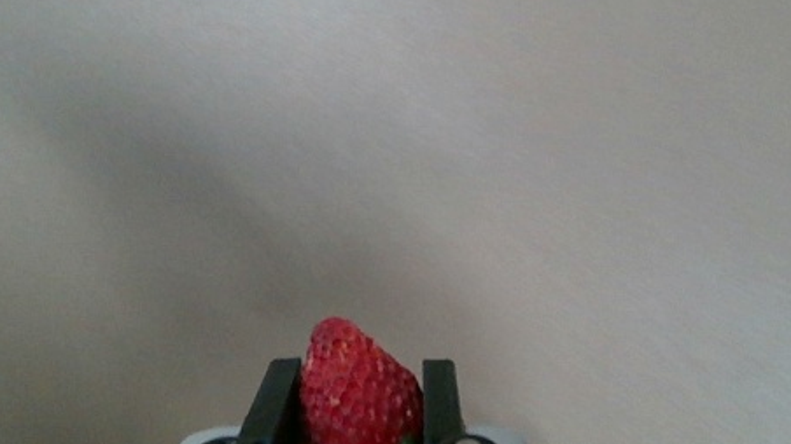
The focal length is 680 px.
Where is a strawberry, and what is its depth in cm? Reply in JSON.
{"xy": [359, 401], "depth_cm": 13.6}
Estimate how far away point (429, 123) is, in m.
0.237
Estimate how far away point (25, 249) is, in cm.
25.4
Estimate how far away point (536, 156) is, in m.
0.229
